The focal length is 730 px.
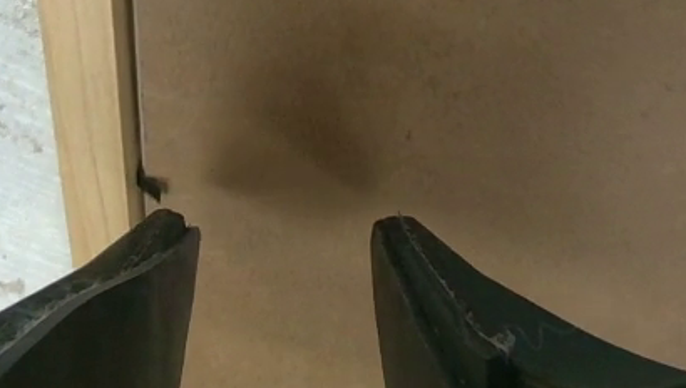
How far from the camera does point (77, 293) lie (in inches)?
3.72

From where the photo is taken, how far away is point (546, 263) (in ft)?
0.572

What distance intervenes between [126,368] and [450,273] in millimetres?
46

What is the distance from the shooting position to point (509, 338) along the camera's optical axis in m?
0.084

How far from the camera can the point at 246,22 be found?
0.470 ft

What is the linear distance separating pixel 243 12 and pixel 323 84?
0.022 metres

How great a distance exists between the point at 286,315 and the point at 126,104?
0.065 metres

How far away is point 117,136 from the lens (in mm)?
156

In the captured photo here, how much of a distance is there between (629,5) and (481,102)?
33mm

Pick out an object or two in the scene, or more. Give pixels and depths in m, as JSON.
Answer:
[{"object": "backing board", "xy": [594, 101], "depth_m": 0.149}]

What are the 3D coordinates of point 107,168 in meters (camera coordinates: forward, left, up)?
(0.162, 0.054, 0.006)

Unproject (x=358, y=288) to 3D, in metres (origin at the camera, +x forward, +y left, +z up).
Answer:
(0.176, -0.003, -0.022)

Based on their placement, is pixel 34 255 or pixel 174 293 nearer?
pixel 174 293

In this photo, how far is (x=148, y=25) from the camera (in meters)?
0.145

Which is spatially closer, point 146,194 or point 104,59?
point 104,59

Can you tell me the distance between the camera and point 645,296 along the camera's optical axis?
17.9 centimetres

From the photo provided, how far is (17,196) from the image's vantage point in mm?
182

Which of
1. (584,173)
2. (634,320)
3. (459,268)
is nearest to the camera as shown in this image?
(459,268)
